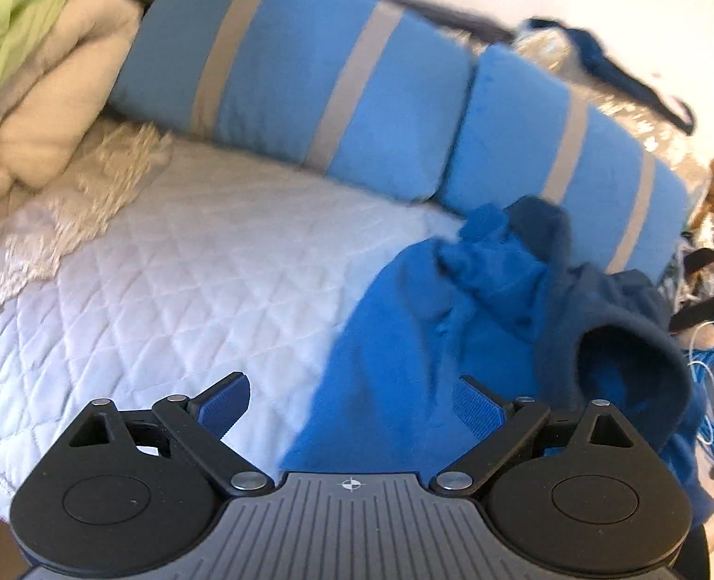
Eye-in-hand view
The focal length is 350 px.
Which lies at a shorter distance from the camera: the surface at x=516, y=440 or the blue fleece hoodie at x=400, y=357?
The surface at x=516, y=440, I think.

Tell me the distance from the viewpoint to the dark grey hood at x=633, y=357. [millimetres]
I'd say 266 mm.

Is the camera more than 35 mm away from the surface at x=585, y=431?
Yep.

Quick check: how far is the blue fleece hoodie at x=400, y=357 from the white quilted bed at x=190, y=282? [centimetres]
It's about 19.7 cm.

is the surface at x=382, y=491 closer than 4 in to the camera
Yep.

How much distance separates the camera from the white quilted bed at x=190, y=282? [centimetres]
The camera is 29.2 cm from the white quilted bed at x=190, y=282.

